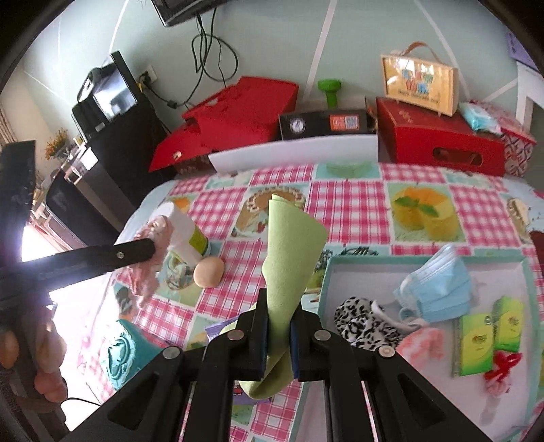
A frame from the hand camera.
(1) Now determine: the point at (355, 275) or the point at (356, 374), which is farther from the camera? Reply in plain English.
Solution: The point at (355, 275), by depth.
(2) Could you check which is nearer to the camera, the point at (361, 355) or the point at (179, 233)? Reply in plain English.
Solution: The point at (361, 355) is in front.
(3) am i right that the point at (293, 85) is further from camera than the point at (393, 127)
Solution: Yep.
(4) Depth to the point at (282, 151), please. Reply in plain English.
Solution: Around 16.6 inches.
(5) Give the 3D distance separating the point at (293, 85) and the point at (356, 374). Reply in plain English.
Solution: It's about 26.5 inches.
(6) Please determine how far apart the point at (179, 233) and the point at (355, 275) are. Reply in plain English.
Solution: 9.0 inches or so.
